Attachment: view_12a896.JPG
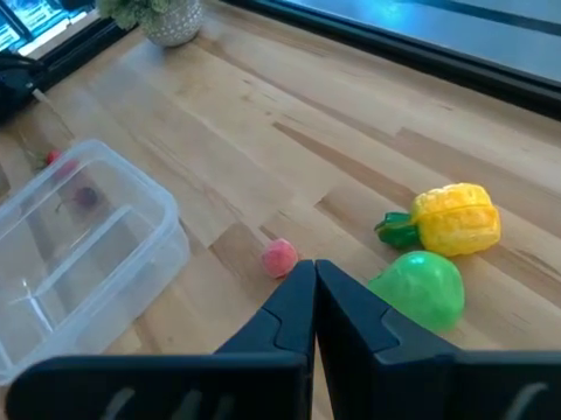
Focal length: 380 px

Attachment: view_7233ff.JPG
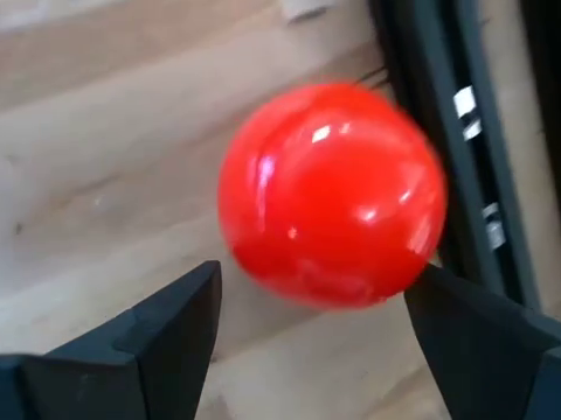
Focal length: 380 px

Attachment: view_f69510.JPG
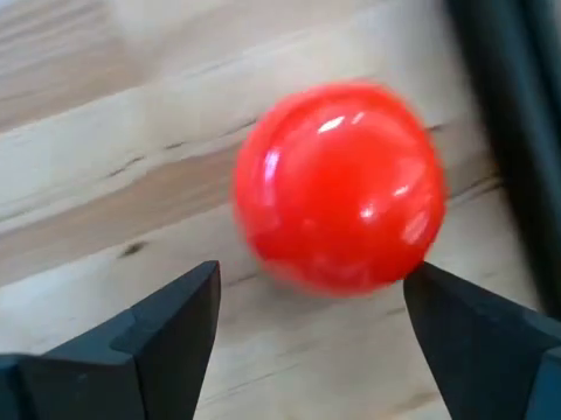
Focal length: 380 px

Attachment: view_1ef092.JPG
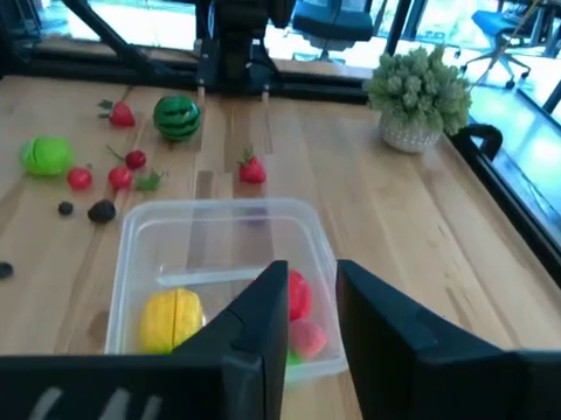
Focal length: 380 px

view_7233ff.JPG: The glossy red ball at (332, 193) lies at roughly 8.2 centimetres from the camera.
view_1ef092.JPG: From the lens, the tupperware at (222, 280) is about 35.3 centimetres away.
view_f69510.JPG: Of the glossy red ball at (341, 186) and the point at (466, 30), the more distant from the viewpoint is the point at (466, 30).
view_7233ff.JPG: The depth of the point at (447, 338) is 8.3 centimetres.
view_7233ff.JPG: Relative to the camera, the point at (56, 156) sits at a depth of 10.2 centimetres.
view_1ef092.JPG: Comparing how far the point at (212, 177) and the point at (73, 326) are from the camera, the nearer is the point at (73, 326).
